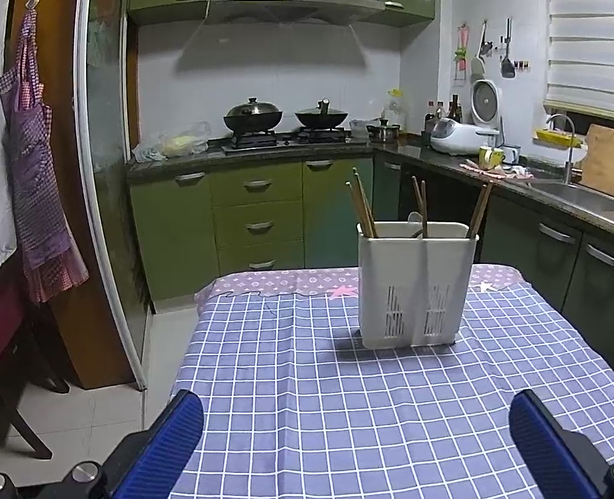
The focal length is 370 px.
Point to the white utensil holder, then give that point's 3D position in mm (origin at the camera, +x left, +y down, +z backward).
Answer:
(415, 287), at (-132, 46, -439)

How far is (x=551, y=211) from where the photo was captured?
90.9 cm

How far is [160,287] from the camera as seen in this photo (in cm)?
189.7

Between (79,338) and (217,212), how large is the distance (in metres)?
0.901

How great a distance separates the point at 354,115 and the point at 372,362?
2.211 metres

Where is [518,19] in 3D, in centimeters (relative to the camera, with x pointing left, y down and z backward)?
(-101.1, -122.7, -141.8)

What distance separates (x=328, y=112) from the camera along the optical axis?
6.348 feet

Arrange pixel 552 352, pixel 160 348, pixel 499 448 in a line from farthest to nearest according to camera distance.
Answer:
pixel 160 348 → pixel 552 352 → pixel 499 448

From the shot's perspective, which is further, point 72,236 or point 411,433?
point 72,236

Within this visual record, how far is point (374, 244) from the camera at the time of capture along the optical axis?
41.7cm

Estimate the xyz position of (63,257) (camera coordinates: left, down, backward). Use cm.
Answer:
(89.0, 0.0, -115.0)

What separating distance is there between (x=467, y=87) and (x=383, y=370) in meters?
1.980

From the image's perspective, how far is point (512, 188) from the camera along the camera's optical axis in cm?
106.2

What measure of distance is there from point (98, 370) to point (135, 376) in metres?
0.191

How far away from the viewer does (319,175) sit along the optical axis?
1914 millimetres

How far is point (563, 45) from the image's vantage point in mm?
1263

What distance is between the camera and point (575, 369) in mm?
393

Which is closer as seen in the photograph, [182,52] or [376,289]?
[376,289]
